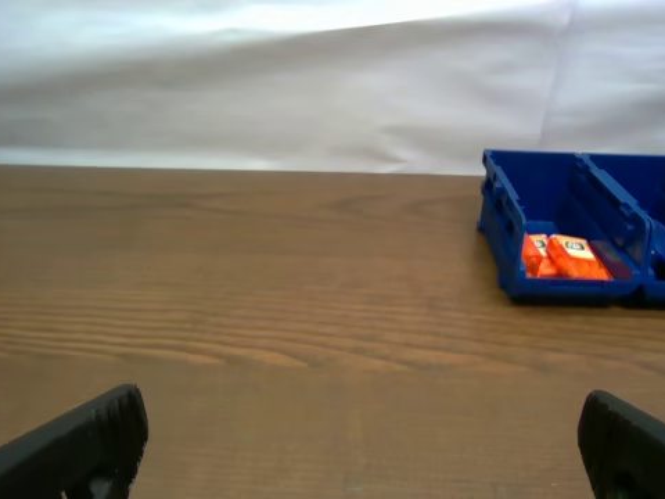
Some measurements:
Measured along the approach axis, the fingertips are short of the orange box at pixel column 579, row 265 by 27 centimeters.
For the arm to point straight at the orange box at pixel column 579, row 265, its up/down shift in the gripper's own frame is 10 centimeters down.
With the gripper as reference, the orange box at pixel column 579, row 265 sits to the right.
